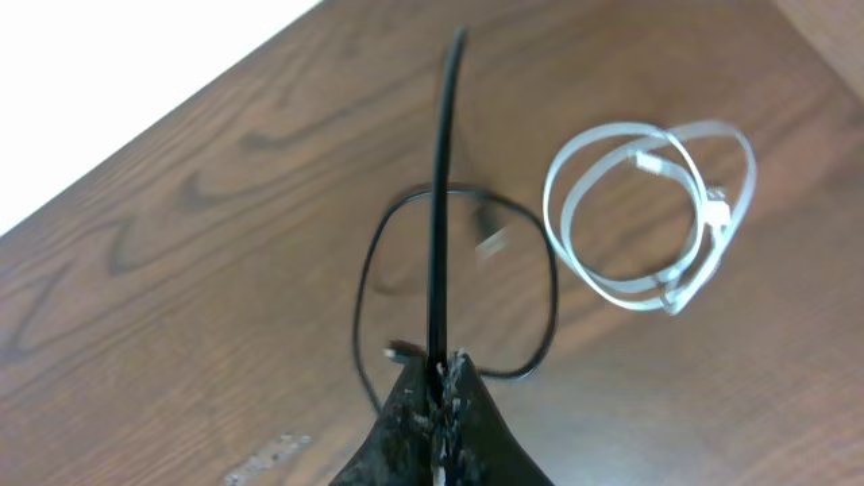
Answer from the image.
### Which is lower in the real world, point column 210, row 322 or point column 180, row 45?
point column 210, row 322

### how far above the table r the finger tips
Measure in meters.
0.238

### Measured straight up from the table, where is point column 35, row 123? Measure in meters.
0.072

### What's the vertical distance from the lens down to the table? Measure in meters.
0.334

